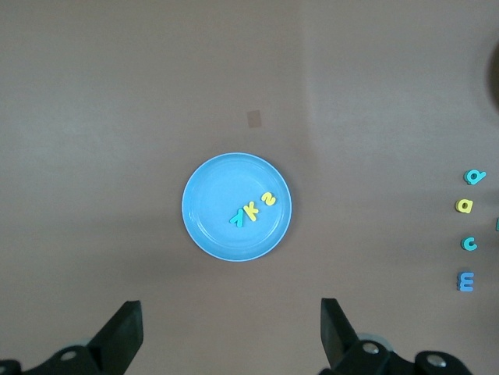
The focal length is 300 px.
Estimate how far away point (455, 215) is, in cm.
55.7
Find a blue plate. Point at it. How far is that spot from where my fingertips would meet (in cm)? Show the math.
Where the fingertips would meet: at (232, 305), depth ≈ 16.4 cm
Blue plate: at (236, 205), depth ≈ 56.2 cm
Ahead = object depth - fingertip depth = 56.2 - 16.4 = 39.8 cm
Right of the fingertips ≈ -1.8 cm
Down from the fingertips ≈ -3.5 cm
Total distance = sqrt(ahead^2 + right^2 + down^2) = sqrt(39.8^2 + (-1.8)^2 + (-3.5)^2) = 40.0 cm
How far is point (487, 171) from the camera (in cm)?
54.9
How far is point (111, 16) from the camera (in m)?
0.542
